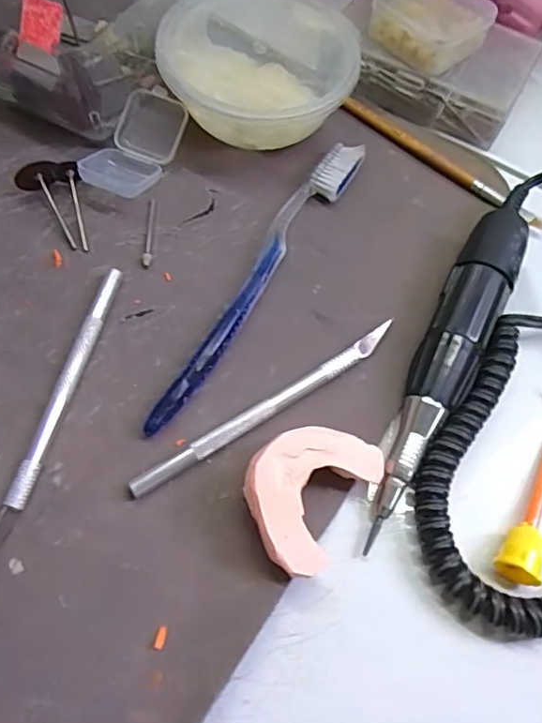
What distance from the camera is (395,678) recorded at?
0.675 feet

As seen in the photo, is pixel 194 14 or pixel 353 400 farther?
pixel 194 14

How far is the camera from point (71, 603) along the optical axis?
208 mm

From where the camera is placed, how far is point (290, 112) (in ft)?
0.901

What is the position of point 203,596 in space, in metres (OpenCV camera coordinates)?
(-0.026, 0.090, 0.210)

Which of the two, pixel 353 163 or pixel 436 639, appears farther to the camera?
pixel 353 163

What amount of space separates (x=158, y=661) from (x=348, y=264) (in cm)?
19.7

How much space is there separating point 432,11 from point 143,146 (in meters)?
0.178

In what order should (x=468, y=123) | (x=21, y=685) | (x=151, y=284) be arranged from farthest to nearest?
(x=468, y=123) > (x=151, y=284) > (x=21, y=685)

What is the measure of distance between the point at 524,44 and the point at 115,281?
0.928ft

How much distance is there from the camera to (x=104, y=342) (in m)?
0.256

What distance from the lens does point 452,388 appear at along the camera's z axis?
239 millimetres

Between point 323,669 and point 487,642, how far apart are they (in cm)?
6.5

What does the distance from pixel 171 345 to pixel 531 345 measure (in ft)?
0.559

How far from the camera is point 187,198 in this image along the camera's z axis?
29.3 centimetres

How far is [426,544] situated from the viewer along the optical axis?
8.52 inches

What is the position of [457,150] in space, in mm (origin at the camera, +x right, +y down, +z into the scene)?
(110, -125, 326)

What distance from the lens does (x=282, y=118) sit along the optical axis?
0.278m

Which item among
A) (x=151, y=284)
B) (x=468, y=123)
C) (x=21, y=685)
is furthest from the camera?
(x=468, y=123)

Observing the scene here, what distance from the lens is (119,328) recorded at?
25.9 cm

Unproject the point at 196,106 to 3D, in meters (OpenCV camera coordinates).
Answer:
(-0.037, -0.127, 0.276)

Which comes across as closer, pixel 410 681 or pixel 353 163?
pixel 410 681

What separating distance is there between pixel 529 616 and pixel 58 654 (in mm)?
176
